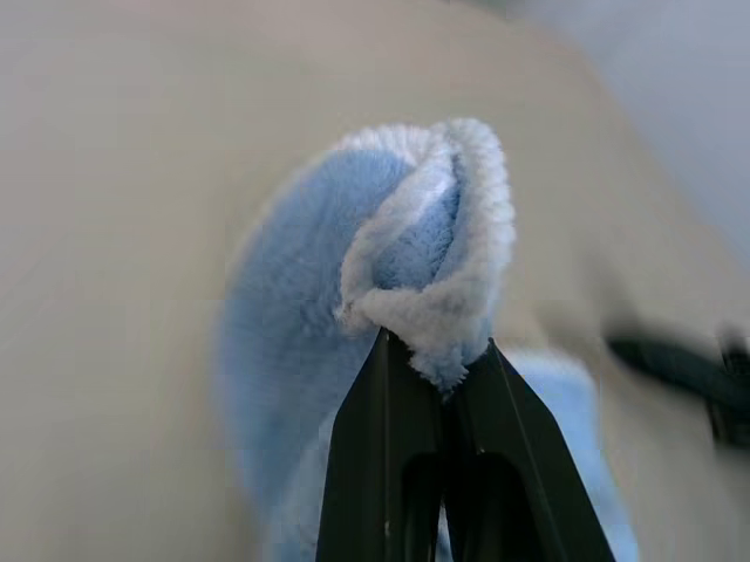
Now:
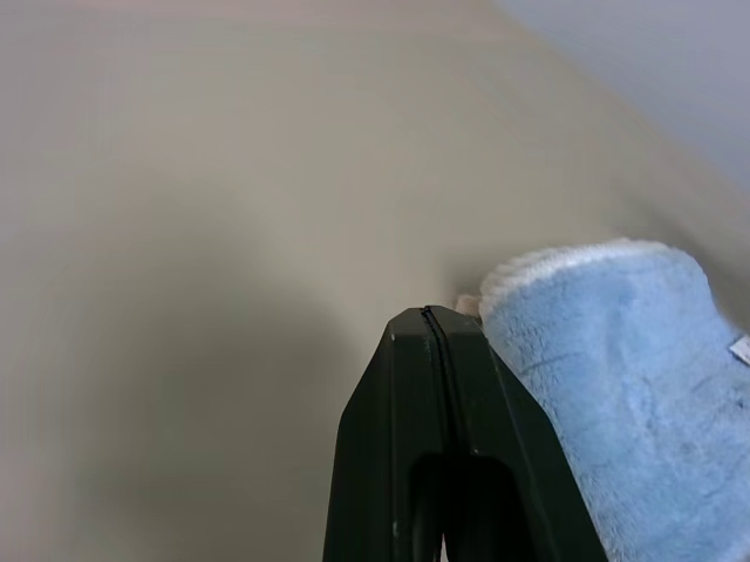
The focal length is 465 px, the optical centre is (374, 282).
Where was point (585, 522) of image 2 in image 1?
on the gripper
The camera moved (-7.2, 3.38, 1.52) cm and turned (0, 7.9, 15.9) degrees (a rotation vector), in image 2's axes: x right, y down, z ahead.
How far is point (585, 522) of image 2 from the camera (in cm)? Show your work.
In image 1: it moves with the camera, so can't triangulate
Depth ~ 5.5 cm
